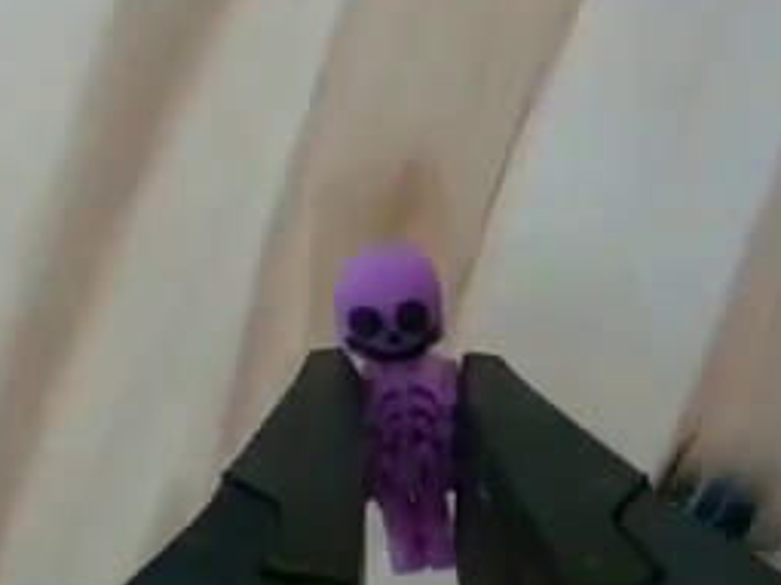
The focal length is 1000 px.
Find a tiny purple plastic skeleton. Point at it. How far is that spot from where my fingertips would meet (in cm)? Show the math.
Where the fingertips would meet: at (410, 403), depth ≈ 11.0 cm
Tiny purple plastic skeleton: at (396, 399), depth ≈ 10.1 cm
Forward = object depth - fingertip depth = 10.1 - 11.0 = -0.9 cm
Right of the fingertips ≈ -0.2 cm
Down from the fingertips ≈ -0.2 cm
Total distance = √(forward² + right² + down²) = √((-0.9)² + (-0.2)² + (-0.2)²) = 0.9 cm
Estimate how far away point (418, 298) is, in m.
0.102
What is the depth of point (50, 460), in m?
0.202
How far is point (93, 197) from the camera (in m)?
0.201
